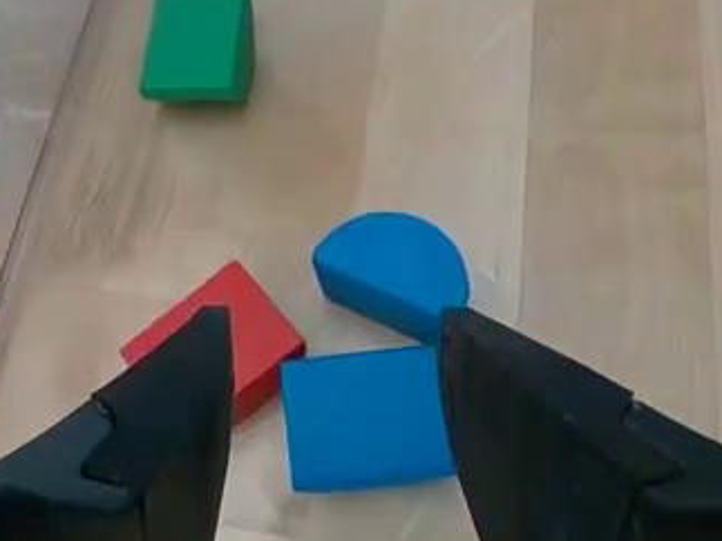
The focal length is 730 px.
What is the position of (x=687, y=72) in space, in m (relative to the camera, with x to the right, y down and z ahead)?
(0.094, -0.058, 0.220)

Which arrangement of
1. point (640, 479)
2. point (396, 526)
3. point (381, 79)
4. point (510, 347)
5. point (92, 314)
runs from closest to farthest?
point (640, 479) → point (510, 347) → point (396, 526) → point (92, 314) → point (381, 79)

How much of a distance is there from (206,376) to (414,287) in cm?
9.5

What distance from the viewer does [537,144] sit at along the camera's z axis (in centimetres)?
21.4

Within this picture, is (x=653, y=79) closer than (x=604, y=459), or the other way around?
(x=604, y=459)

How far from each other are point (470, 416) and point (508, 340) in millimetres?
11

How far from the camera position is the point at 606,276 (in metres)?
0.200

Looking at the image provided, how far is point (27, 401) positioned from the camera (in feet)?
0.638

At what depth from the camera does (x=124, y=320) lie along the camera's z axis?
0.661 ft

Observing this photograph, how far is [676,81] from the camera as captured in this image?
0.719ft

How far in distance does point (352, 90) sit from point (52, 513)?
19.8 cm

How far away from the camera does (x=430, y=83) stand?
8.79 inches

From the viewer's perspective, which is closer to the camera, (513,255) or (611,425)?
(611,425)

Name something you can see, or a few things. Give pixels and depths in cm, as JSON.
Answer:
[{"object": "blue square block", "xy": [361, 419], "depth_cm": 16.7}, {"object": "red block", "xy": [258, 327], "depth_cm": 17.7}]

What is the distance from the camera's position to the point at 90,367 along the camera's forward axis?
197mm

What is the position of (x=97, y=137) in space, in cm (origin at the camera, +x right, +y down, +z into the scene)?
(-8.5, -4.3, 22.3)

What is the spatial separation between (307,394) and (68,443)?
108mm

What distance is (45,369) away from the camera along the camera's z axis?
197mm
